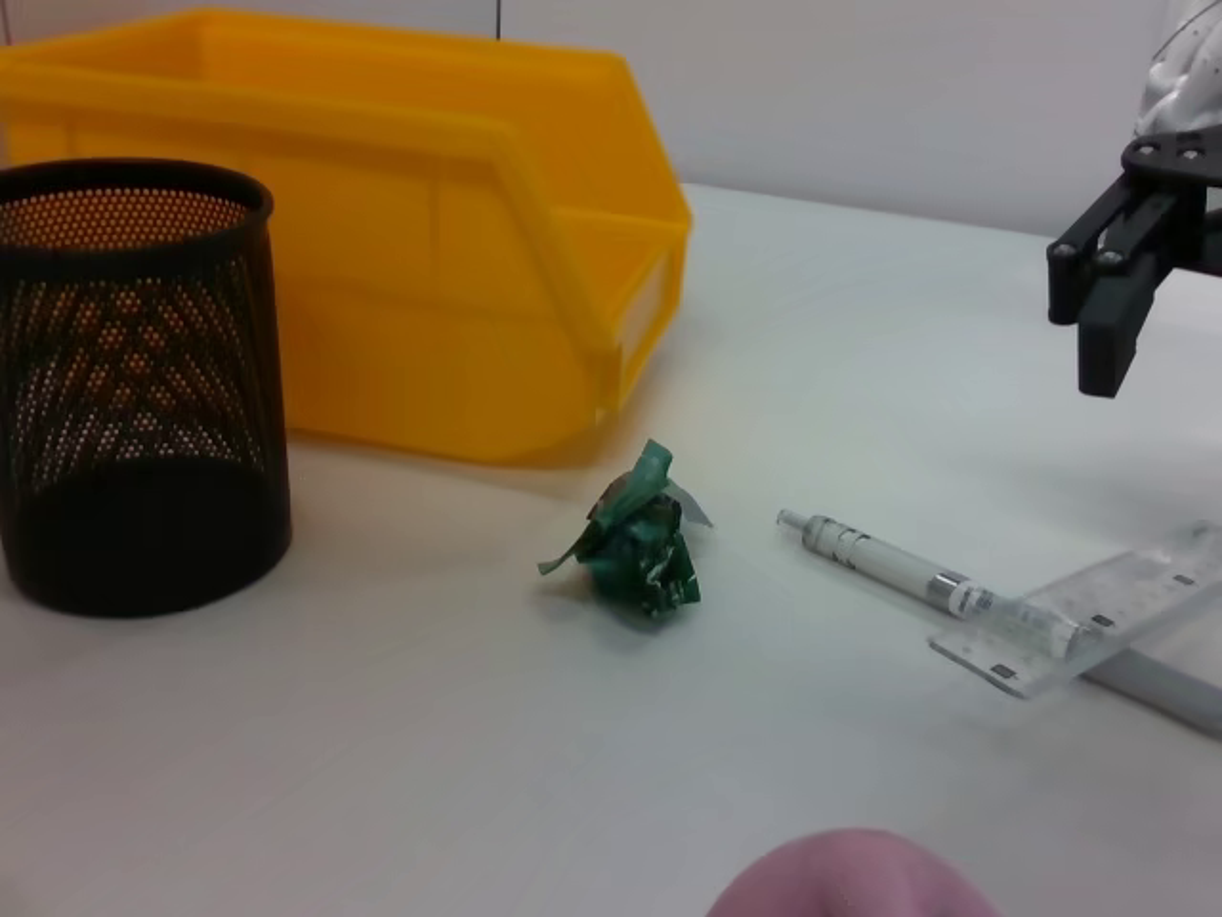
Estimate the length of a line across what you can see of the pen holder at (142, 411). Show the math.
Physical size: about 13.0 cm
Opposite edges: (145, 161), (145, 614)
Size in the image = 614 - 161 = 453 px
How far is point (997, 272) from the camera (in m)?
0.642
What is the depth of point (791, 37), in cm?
72.6
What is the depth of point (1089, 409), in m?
0.486
